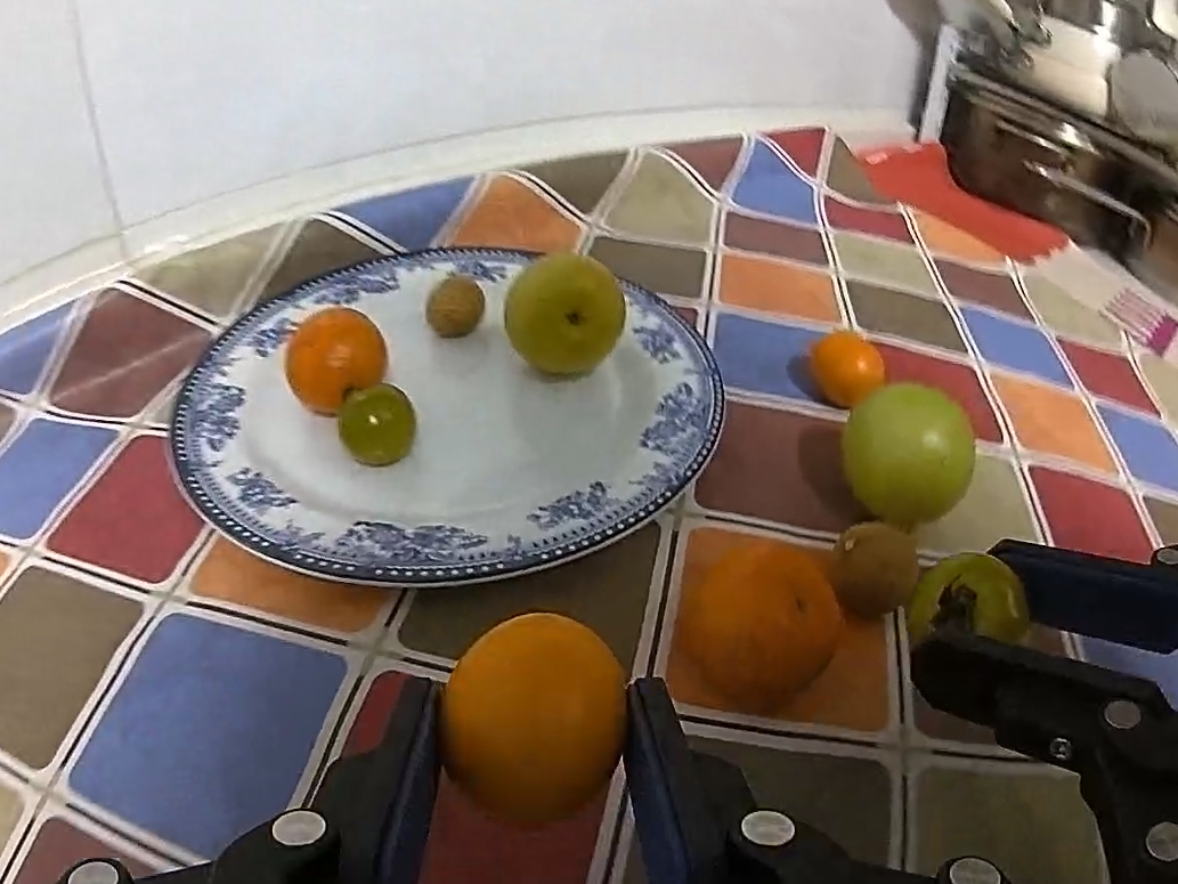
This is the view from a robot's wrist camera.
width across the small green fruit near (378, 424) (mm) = 28
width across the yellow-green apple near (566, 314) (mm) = 49
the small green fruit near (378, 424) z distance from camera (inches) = 9.2
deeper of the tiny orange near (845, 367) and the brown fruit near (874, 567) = tiny orange
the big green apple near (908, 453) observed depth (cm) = 20.2
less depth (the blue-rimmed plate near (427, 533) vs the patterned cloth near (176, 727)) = patterned cloth
